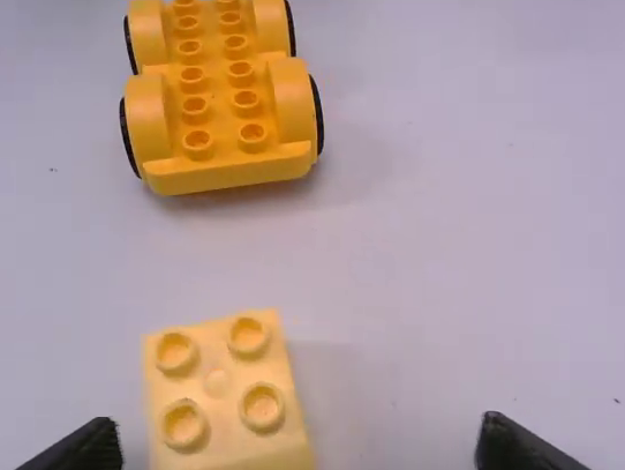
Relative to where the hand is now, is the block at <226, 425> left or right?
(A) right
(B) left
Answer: B
